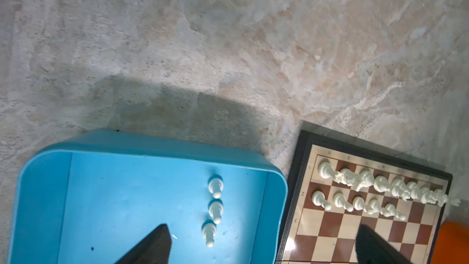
Operator: right or left: to end up in the horizontal centre of the frame, which way does the white pawn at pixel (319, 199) move?
A. right
B. left
Robot: B
Operator: From the camera's view, is the blue tray at pixel (106, 184) positioned to the right of the gripper?
A. Yes
B. No
Robot: B
Operator: Quick check: is the board at pixel (317, 263) left or right of the hand in the frame?
A. right
B. left
Robot: A
Operator: Compared with the board at pixel (317, 263), is the blue tray at pixel (106, 184) down or up in the picture?
A. down
B. up
Robot: B
Operator: To head to the board at pixel (317, 263), should the white pawn move down or up in the image?
A. up
B. down
Robot: B
